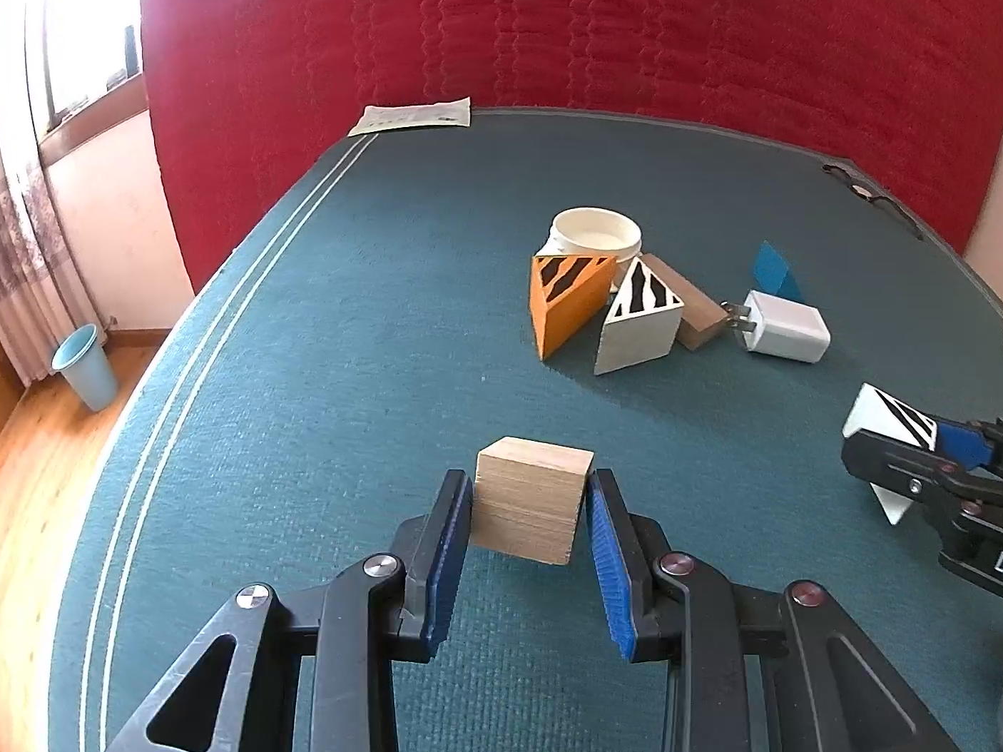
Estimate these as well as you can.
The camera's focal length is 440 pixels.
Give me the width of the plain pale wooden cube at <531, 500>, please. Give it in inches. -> 1.2 in
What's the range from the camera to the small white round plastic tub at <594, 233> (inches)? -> 9.5 in
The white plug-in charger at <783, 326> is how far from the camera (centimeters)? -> 19.1 cm
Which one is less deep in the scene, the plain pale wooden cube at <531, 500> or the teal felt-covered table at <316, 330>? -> the plain pale wooden cube
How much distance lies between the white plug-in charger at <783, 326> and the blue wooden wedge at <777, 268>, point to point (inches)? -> 2.4 in
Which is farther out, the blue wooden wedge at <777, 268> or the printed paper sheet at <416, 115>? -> the printed paper sheet
